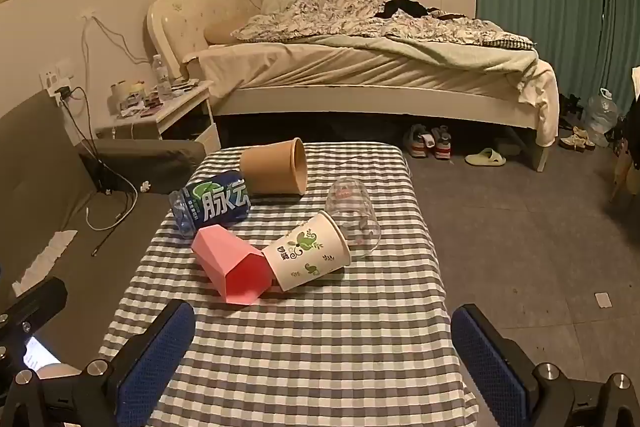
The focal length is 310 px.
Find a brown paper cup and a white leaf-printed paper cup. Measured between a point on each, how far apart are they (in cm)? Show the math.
Brown paper cup: pixel (275, 169), depth: about 43.3 cm
White leaf-printed paper cup: pixel (314, 249), depth: about 31.6 cm
Difference in the image plane: about 11.8 cm
Depth difference = 43.3 - 31.6 = 11.7 cm
Straight-line distance = sqrt(difference in the image plane^2 + depth difference^2) = sqrt(11.8^2 + 11.7^2) = 16.6 cm
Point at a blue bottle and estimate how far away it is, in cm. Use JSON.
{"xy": [217, 200], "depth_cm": 40.0}
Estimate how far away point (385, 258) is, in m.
0.371
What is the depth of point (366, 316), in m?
0.310
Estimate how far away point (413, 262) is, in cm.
36.3
